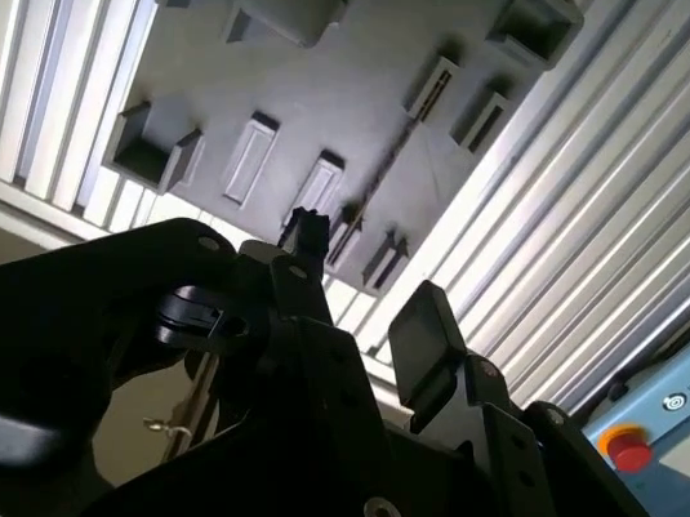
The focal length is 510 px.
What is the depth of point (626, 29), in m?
0.29
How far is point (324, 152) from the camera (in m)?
0.32
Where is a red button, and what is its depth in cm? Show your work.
Location: (628, 450)
Edges: (619, 434), (640, 470)
Size in pixels = √((640 − 619)² + (470 − 434)²) = 42 px
True size ≈ 3.0 cm
Distance = focal length × true size / size in pixels = 510 × 3.0 / 42 = 36.4 cm
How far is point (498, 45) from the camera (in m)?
0.28
